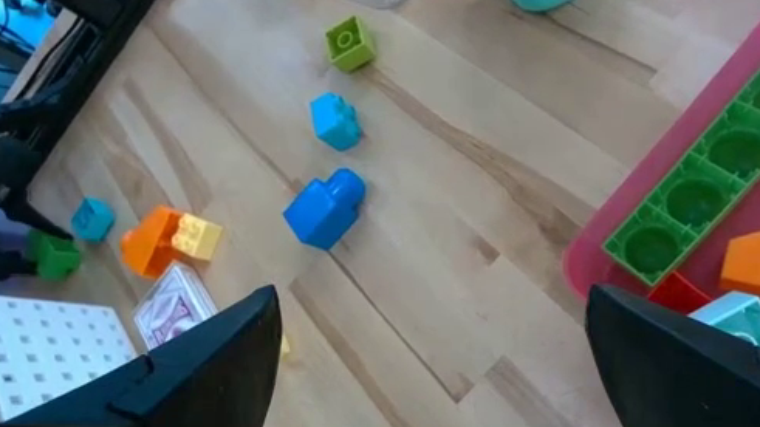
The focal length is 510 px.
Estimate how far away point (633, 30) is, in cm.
31.2
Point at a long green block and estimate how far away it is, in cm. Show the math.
Pixel: (718, 149)
Edges: (699, 139), (751, 185)
Span in the image = sqrt((751 - 699)^2 + (185 - 139)^2) = 69 px
Physical span ≈ 3.2 cm
Distance = focal length * physical span / span in the image = 510 * 3.2 / 69 = 23.7 cm
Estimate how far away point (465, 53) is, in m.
0.366
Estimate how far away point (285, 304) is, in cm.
39.1
